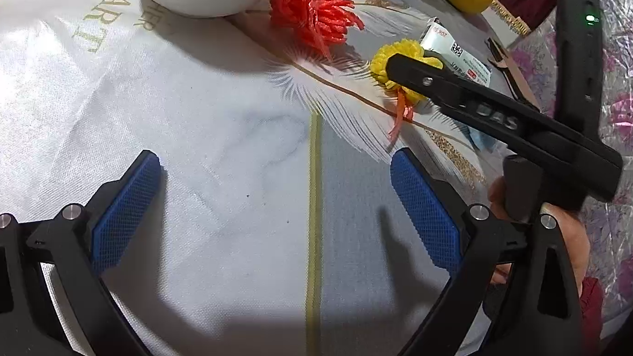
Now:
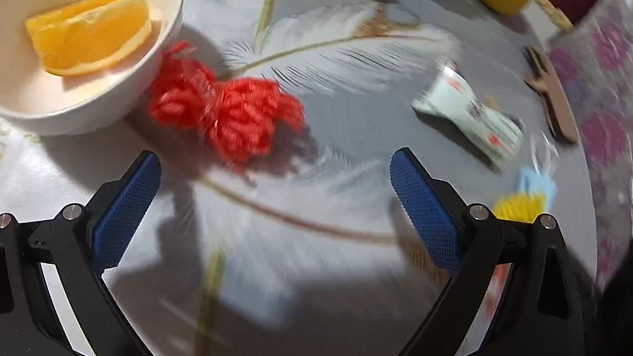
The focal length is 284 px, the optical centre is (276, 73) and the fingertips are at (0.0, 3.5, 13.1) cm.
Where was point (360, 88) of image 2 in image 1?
[377, 33]
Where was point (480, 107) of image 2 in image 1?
[461, 49]
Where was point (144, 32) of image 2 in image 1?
out of view
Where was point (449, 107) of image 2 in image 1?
[439, 47]
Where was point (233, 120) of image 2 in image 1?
[326, 16]
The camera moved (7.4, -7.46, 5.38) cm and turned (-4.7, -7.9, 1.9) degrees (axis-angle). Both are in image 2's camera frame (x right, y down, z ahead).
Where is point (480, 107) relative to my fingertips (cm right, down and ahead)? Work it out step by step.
In image 1: (461, 49)
Lens distortion: too large to triangulate
Estimated depth ≈ 15.8 cm
Right of the camera ≈ 14.1 cm
Down from the camera ≈ 2.3 cm
Offset = (right, down, depth) - fingertips = (14.1, 2.3, 15.8) - (0.0, 3.5, 13.1) = (14.1, -1.2, 2.7) cm
Would the fingertips close on that exact spot? no
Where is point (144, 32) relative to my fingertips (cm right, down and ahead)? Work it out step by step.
In image 1: out of view, so can't triangulate
Estimated depth ≈ 13.6 cm
Right of the camera ≈ -6.9 cm
Down from the camera ≈ -2.1 cm
Offset = (right, down, depth) - fingertips = (-6.9, -2.1, 13.6) - (0.0, 3.5, 13.1) = (-6.9, -5.6, 0.5) cm
Would the fingertips close on that exact spot? no
